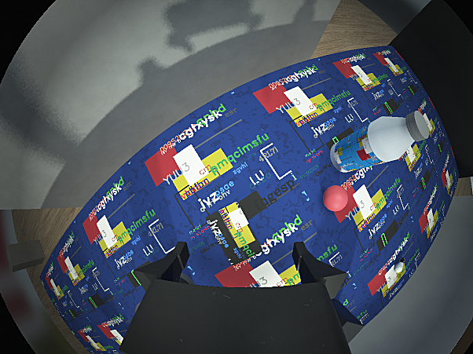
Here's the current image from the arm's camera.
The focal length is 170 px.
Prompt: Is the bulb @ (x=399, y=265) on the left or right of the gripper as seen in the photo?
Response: My answer: right.

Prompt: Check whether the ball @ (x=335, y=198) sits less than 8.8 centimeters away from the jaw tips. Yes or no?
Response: No

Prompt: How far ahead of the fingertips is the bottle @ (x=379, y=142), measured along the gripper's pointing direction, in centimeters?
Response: About 2.7 centimeters.

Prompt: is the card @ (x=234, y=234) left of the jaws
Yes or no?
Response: Yes

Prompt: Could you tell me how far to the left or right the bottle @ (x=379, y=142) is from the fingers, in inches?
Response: Something like 6.0 inches right.

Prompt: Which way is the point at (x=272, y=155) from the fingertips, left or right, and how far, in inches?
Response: Roughly 1.8 inches right.

